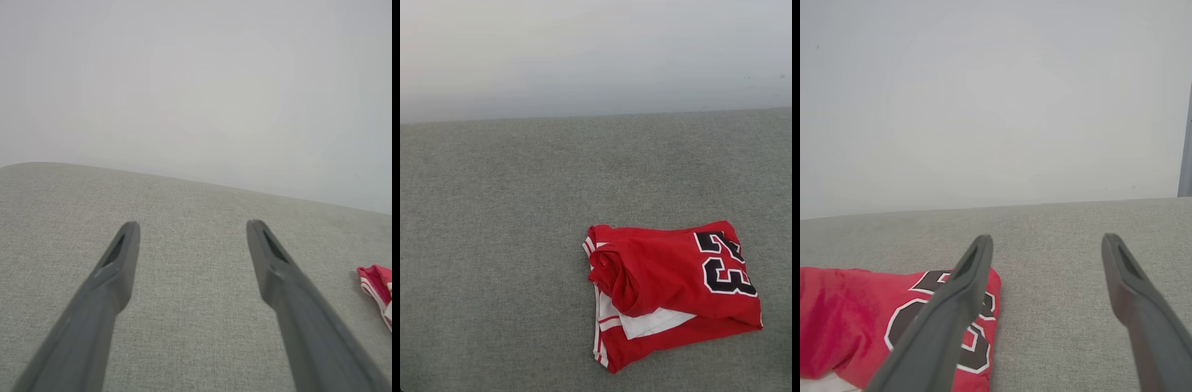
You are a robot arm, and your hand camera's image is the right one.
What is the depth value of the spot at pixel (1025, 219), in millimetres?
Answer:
423
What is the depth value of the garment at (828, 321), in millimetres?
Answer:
239
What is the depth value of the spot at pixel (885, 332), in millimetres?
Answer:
213
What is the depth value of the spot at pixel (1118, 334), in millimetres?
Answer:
218
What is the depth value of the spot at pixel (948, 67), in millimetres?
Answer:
586
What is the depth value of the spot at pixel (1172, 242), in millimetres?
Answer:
306
